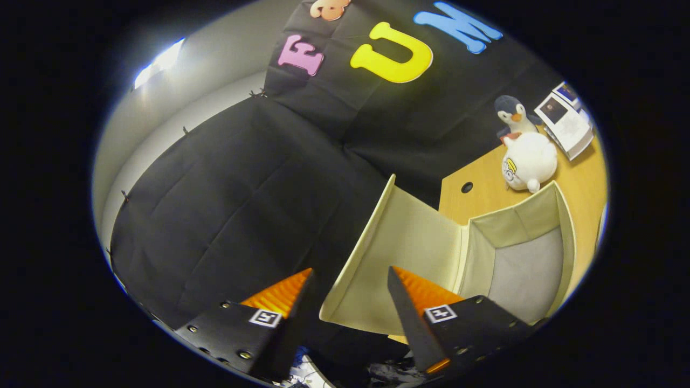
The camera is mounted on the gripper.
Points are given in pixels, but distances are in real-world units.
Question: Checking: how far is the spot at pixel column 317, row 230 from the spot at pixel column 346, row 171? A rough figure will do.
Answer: Approximately 373 millimetres

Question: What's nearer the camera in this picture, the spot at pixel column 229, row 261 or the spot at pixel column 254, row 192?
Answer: The spot at pixel column 229, row 261

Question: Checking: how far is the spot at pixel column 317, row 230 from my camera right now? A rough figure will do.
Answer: Approximately 755 millimetres

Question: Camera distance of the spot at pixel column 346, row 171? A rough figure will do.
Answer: Approximately 898 millimetres

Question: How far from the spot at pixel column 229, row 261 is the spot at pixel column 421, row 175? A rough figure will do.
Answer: Approximately 1047 millimetres

